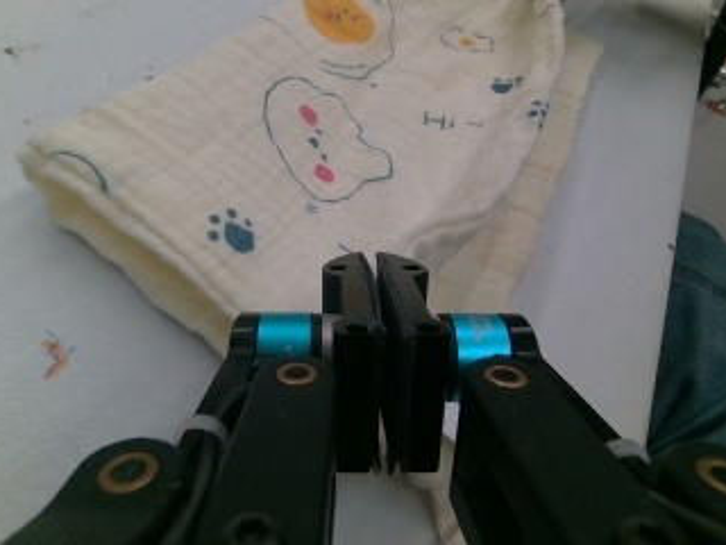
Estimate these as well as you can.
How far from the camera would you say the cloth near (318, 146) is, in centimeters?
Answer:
18.9 cm
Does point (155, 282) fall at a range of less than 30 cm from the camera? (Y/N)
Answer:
Y
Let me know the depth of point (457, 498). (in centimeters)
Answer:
7.8 cm
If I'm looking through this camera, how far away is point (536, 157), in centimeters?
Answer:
22.7 cm
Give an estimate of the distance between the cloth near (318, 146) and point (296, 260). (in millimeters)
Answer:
57 mm
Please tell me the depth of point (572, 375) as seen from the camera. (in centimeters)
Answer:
16.2 cm
